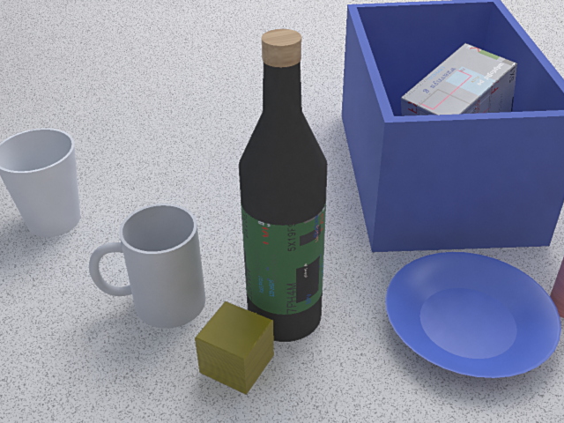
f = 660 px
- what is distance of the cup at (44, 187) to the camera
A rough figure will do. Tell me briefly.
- The depth at the cup at (44, 187) is 72 cm.
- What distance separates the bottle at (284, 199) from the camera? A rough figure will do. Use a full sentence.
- Measured from the camera, the bottle at (284, 199) is 54 cm away.
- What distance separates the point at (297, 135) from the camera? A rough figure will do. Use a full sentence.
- The point at (297, 135) appears at a camera distance of 53 cm.
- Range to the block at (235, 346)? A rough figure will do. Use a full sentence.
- The distance from the camera to the block at (235, 346) is 58 cm.
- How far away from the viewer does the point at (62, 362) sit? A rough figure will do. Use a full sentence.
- Relative to the camera, the point at (62, 362) sits at a depth of 63 cm.
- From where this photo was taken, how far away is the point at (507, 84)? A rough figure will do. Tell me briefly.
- The depth at the point at (507, 84) is 73 cm.
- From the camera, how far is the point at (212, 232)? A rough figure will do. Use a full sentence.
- Looking through the camera, the point at (212, 232) is about 78 cm away.
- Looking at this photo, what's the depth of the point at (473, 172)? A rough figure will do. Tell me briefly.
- The depth of the point at (473, 172) is 69 cm.
